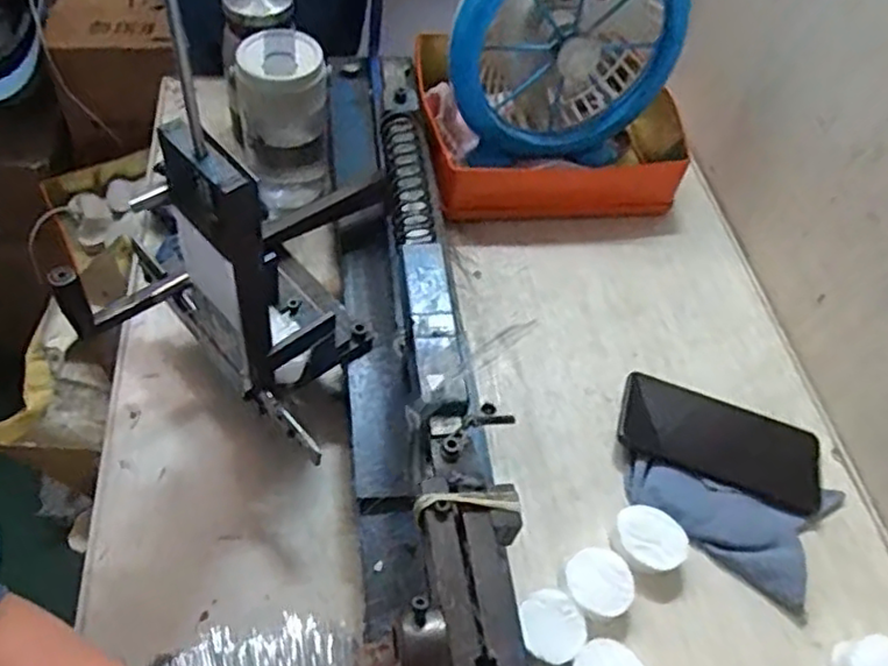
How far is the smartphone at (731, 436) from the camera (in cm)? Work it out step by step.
Edges: (620, 411), (819, 477)
True size parallel to the image plane ~ 16.9 cm
Apparent size = sqrt((819 - 620)**2 + (477 - 411)**2) = 210 px
Focal length ~ 710 px
Distance from the camera = focal length * true size / apparent size = 710 * 16.9 / 210 = 57.1 cm
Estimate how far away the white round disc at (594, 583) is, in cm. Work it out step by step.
Edges: (562, 584), (635, 584)
True size parallel to the image plane ~ 5.2 cm
Apparent size = 635 - 562 = 73 px
Distance from the camera = focal length * true size / apparent size = 710 * 5.2 / 73 = 50.6 cm
